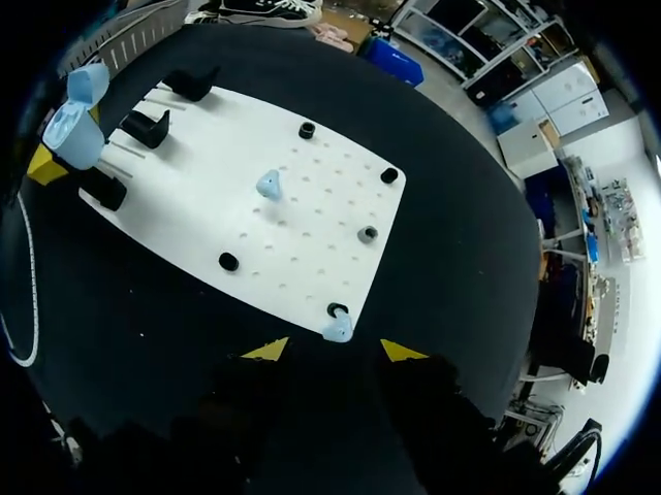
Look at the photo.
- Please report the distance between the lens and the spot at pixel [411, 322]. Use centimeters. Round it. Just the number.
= 18
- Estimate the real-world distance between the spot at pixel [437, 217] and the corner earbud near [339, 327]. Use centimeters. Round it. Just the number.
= 16
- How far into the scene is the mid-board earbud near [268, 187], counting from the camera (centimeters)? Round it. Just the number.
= 12
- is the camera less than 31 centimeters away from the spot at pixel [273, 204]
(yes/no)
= yes
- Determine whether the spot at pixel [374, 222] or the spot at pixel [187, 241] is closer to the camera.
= spot at pixel [187, 241]
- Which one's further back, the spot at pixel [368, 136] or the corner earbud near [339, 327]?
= spot at pixel [368, 136]
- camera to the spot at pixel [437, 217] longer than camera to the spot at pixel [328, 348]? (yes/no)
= yes
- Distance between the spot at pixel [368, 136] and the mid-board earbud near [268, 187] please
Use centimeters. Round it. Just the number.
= 13
